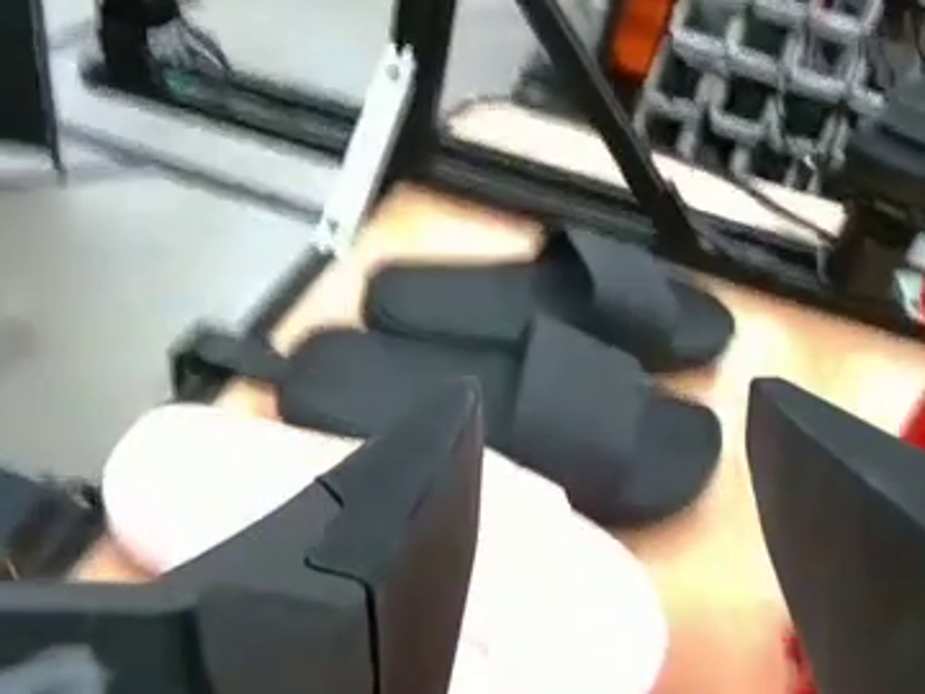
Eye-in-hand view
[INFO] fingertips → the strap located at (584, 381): 12.7 inches
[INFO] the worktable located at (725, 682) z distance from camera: 14.6 inches
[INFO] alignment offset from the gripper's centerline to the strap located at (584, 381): 0.6 inches right, then 5.9 inches down
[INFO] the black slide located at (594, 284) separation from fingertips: 15.1 inches
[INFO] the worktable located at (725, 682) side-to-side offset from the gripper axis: 3.0 inches right
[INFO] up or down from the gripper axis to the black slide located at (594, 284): down
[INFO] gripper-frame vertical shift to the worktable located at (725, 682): 9.8 inches down
